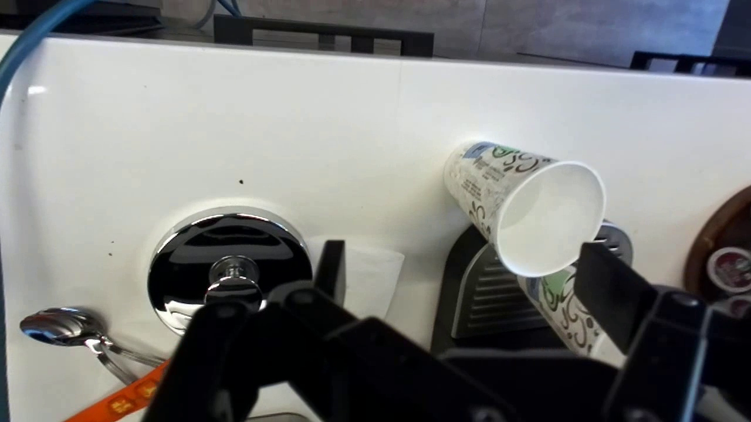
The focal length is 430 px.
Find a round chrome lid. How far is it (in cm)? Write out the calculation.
Location: (230, 254)
Edge pixels: (147, 288), (300, 236)
Size in pixels = sqrt((300 - 147)^2 + (288 - 236)^2) = 162 px
Actual size ≈ 12.2 cm
Distance from the camera = focal length * actual size / size in pixels = 430 * 12.2 / 162 = 32.4 cm
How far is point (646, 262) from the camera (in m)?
0.52
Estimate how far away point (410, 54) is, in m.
0.46
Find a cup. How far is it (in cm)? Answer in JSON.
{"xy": [530, 197], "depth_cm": 37.2}
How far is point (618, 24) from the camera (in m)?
1.40
